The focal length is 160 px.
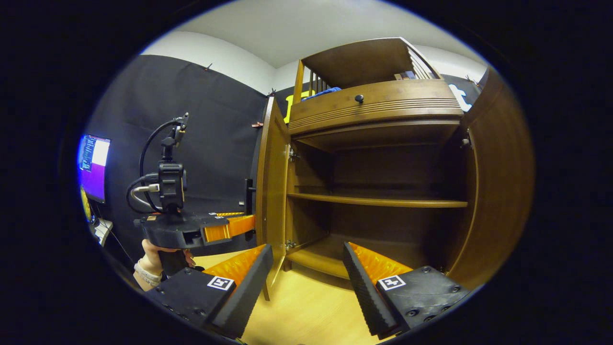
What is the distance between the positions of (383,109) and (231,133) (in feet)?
3.411

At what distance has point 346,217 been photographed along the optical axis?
74.1 cm

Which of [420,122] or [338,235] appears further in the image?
[338,235]

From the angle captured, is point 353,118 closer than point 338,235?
Yes

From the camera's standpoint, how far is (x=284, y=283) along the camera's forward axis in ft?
1.401

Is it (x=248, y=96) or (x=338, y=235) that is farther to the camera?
(x=248, y=96)

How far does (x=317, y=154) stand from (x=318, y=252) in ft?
1.563

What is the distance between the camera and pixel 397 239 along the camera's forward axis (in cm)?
57.0

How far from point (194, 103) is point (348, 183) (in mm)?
1151

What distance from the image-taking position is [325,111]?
17.59 inches

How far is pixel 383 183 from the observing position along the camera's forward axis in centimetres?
63.3

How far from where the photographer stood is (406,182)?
22.49 inches

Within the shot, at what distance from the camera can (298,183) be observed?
1.878ft

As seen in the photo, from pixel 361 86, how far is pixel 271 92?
1324 mm

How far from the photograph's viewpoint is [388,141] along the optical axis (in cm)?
49.8

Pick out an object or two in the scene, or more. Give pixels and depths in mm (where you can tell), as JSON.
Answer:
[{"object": "light wood floor", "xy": [311, 312]}, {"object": "small knob", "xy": [358, 98], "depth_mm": 362}, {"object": "shoe cabinet", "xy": [373, 157], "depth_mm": 671}, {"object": "lit screen", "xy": [93, 165]}]

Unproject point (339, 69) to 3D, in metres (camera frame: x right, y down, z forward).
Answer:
(0.185, -0.707, 0.681)

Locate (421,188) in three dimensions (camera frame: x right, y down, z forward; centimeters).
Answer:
(49.2, 5.8, 52.9)
